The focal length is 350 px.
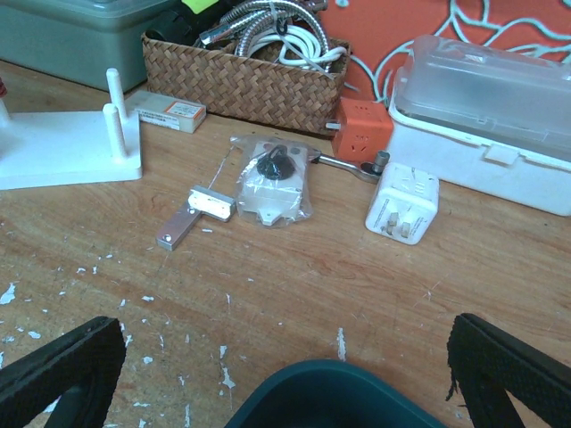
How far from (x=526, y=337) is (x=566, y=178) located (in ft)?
0.69

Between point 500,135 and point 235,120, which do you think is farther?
point 235,120

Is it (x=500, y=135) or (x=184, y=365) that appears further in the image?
(x=500, y=135)

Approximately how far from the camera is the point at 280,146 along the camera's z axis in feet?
1.12

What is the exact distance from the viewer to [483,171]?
16.49 inches

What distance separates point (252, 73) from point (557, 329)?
16.30 inches

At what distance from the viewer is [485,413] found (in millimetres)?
79

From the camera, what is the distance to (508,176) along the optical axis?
41.4 centimetres

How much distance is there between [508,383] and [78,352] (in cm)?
9.2

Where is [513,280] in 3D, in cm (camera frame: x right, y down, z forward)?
(23.1, 6.8, 34.2)

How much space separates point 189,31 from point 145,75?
0.10 metres

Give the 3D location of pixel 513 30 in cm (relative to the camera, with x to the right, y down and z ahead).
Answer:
(32.2, -25.3, 47.8)

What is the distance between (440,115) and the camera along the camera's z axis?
39.1cm

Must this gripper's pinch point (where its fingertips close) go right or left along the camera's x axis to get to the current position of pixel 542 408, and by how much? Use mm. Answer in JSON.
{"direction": "right", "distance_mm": 46}

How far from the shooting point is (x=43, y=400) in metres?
0.07

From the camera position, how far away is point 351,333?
27.5 centimetres

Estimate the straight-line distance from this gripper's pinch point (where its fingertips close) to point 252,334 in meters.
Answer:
0.18

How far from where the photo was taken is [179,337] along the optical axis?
0.831ft

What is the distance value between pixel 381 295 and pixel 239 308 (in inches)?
4.94

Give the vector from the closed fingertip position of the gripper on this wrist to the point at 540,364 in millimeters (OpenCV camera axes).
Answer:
(47, -5, -32)

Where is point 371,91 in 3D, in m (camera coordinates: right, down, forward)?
(0.152, -0.206, 0.590)

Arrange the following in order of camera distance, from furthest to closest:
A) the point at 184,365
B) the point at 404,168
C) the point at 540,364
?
the point at 404,168 → the point at 184,365 → the point at 540,364

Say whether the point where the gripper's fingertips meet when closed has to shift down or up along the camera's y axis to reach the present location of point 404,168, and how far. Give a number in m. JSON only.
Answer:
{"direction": "up", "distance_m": 0.078}

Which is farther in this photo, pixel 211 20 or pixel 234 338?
pixel 211 20

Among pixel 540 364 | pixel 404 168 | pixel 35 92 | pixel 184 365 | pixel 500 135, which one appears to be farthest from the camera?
pixel 35 92

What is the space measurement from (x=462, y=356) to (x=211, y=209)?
0.911 ft

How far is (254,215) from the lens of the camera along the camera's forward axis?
1.104 ft
